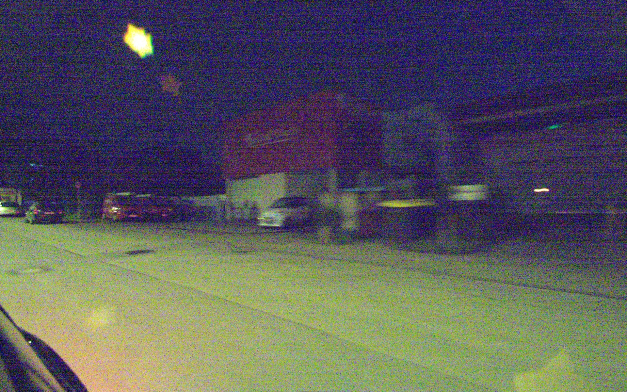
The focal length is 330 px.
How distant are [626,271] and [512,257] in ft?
6.07

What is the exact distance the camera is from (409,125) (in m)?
25.2

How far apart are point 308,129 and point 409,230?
432 inches

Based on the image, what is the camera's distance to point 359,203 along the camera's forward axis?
434 inches

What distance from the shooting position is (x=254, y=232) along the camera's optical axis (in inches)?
570

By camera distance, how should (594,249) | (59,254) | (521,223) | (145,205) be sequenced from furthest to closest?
1. (145,205)
2. (521,223)
3. (59,254)
4. (594,249)

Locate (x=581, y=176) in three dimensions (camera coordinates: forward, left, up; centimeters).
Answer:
(1525, -1279, 85)

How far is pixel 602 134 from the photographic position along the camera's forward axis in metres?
14.5

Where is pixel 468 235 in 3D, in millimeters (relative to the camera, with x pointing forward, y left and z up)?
(9761, -4797, -1185)

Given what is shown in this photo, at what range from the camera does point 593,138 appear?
1464 centimetres

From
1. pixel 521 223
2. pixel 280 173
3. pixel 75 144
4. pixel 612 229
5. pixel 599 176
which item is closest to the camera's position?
pixel 612 229

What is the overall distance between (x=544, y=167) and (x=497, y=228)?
303 inches

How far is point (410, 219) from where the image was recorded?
900cm

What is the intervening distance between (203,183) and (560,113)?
175 ft

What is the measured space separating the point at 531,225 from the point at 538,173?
18.1 ft

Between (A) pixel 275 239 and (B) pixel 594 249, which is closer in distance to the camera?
(B) pixel 594 249

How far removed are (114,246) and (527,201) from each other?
18634 millimetres

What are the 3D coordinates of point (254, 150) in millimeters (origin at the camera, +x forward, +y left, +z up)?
(21748, 3592, 2888)

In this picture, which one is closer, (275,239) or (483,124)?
(275,239)

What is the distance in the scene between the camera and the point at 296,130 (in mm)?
19203

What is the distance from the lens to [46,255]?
30.4ft

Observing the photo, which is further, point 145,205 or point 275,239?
point 145,205

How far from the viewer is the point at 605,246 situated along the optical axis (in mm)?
8202
